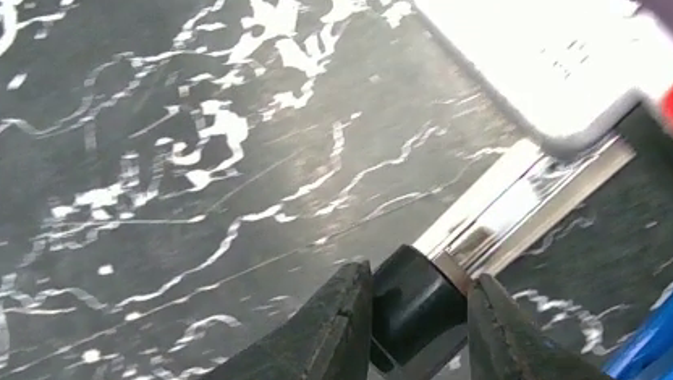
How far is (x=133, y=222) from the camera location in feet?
1.168

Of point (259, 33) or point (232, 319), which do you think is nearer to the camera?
point (259, 33)

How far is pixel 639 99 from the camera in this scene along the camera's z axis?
90mm

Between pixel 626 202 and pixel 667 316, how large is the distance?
4.7 cm

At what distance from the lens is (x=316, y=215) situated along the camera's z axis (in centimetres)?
32.0

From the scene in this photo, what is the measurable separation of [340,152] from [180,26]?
0.309ft

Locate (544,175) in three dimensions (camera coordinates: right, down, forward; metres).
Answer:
(0.077, -0.005, 0.250)

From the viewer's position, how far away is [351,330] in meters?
0.120

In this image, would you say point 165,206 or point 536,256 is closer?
point 536,256

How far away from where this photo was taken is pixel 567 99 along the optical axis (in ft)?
0.307

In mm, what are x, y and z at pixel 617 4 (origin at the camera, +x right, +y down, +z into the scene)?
(37, -25, 88)

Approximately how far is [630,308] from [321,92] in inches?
6.29

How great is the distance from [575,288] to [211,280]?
171 millimetres

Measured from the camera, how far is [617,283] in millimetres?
275

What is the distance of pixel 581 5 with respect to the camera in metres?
0.091

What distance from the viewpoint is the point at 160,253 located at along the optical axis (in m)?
0.353

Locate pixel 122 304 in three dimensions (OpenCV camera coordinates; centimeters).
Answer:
(-10.6, 5.8, 36.7)

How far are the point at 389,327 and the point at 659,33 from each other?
79 millimetres

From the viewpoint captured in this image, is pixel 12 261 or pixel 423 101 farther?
pixel 12 261

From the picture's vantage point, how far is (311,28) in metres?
0.306

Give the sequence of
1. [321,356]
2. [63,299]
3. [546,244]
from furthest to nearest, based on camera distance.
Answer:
[63,299], [546,244], [321,356]

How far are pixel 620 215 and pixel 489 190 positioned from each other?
5.5 centimetres

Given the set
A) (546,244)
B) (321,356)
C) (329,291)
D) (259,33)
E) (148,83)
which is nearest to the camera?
(321,356)
